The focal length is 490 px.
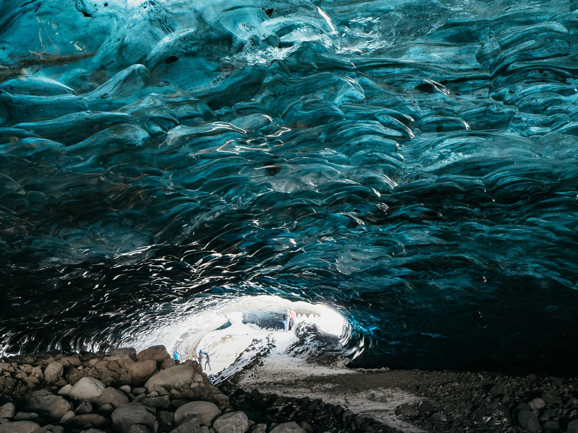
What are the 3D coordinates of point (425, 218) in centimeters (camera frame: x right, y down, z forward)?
(159, 2, 558)

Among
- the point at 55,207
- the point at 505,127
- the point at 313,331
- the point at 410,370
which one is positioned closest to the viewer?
the point at 505,127

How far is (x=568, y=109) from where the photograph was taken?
11.8ft

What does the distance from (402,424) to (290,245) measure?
4.07 m

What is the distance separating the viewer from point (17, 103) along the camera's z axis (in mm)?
3486

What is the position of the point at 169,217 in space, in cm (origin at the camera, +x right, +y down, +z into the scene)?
(-131, 0, 558)

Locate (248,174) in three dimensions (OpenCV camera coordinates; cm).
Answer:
(-38, -40, 473)

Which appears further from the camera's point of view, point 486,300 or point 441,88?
point 486,300

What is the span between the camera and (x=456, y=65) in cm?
334

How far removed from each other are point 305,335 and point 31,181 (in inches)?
491

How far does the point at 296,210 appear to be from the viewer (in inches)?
221

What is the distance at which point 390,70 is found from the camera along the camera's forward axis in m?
3.42

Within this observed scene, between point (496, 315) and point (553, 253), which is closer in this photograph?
point (553, 253)

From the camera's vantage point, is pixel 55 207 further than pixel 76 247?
No

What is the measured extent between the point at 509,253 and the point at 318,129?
3.65m

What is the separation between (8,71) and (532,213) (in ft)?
16.0

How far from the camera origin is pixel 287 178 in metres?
4.84

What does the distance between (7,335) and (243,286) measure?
386 cm

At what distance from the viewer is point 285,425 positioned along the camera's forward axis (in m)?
5.38

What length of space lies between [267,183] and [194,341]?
1147 cm

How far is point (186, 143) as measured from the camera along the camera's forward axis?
4.15 m

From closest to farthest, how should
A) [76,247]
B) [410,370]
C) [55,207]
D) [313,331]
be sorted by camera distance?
[55,207] → [76,247] → [410,370] → [313,331]

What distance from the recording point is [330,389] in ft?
38.1
